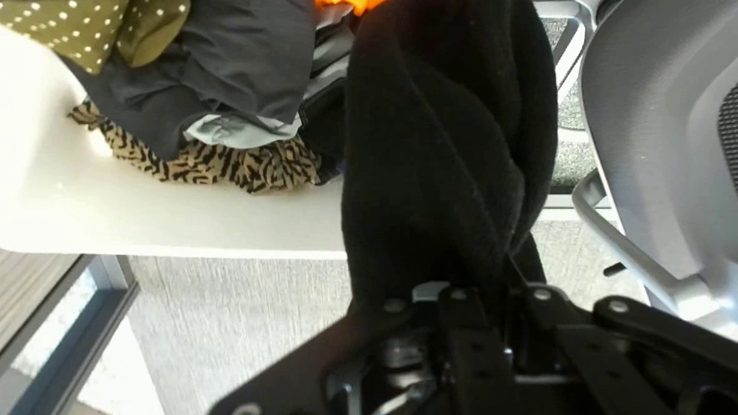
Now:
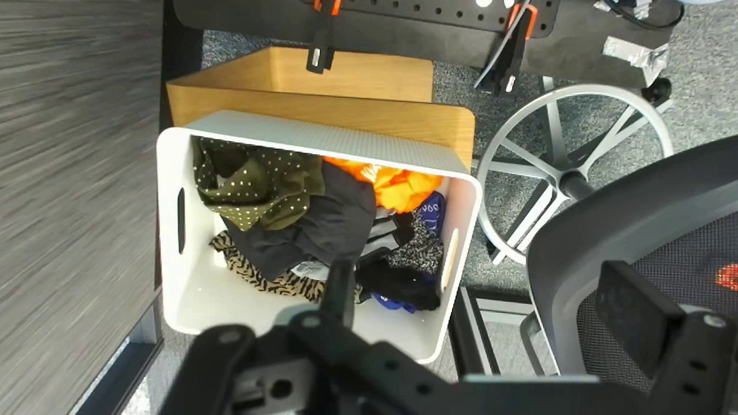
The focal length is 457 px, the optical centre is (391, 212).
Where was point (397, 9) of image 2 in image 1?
out of view
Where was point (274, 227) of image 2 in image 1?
[142, 57]
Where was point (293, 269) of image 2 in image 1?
[192, 130]
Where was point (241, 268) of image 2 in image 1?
[124, 149]
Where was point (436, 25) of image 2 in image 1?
out of view
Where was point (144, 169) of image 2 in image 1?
hidden
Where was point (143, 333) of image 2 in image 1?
[110, 278]
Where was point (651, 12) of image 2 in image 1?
out of view
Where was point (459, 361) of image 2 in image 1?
hidden
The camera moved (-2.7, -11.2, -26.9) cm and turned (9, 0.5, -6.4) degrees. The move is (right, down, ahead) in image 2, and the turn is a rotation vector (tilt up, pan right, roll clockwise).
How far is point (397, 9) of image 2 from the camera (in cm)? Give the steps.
Match in image 1: out of view, so can't triangulate
Depth ≈ 54.1 cm
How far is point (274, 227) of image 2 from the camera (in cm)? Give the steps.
Match in image 1: (142, 57)
Lens distortion: small
Without the rotation = (142, 57) rotated by (-9, -0.5, 6.4) degrees = (162, 107)
Parallax in y = 107 - 227 = -120 px
Pixels from centre = 107 - 212 = -105 px
Depth = (focal length · move down - pixels from centre · move ahead) / parallax = (457 · (-11.2) - (-105) · (-26.9)) / (-120) = (-5118.4 - 2824.5) / (-120) = -7942.9 / (-120) = 66.2 cm
